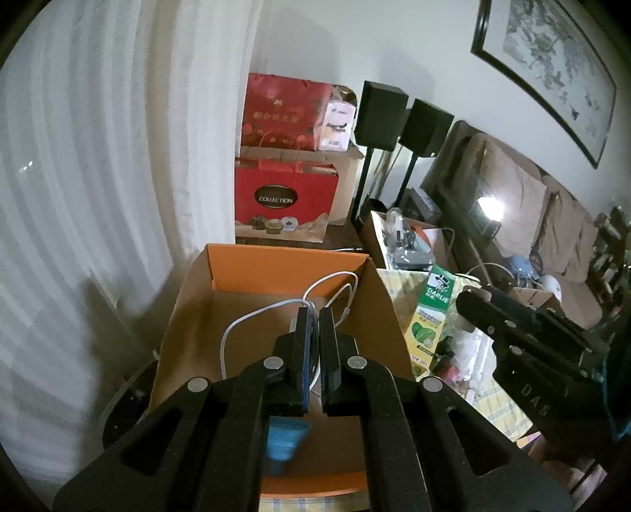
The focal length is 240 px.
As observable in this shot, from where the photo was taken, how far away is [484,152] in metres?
0.83

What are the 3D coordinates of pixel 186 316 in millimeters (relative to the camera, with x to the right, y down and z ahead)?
(-154, 78, 260)

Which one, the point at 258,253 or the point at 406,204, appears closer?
the point at 258,253

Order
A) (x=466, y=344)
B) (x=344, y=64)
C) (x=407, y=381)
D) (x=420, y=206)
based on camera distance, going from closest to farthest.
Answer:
(x=407, y=381)
(x=466, y=344)
(x=344, y=64)
(x=420, y=206)

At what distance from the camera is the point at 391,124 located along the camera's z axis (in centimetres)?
69.9

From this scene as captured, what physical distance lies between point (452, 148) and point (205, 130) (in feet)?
3.77

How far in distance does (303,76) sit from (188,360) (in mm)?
1031

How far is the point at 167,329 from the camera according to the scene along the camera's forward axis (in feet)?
0.70

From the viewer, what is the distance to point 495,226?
66.9 centimetres

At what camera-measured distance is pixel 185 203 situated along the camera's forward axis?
0.30 m

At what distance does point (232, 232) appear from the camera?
1.916 ft

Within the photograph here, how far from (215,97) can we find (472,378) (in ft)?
1.96

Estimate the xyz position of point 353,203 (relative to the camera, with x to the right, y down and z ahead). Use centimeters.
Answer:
(18.8, -23.6, 112.7)

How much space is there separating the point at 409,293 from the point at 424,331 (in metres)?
0.12

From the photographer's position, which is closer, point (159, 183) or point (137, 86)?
point (137, 86)

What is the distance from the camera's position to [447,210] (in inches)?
37.59

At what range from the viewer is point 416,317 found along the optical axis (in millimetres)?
346

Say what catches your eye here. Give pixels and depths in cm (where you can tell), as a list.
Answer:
- open orange box [275, 259]: 34.0 cm
- white cable [249, 315]
